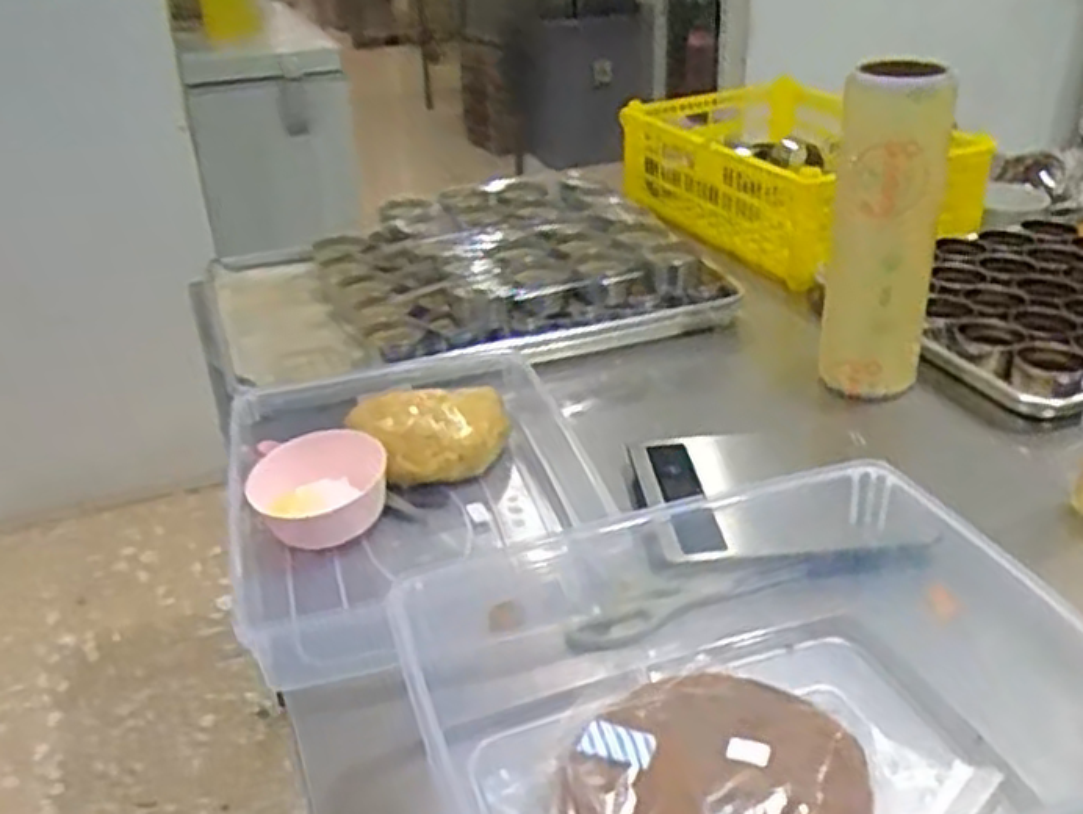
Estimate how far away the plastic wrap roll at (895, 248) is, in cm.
98.4
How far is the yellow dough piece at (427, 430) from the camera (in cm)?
94.6
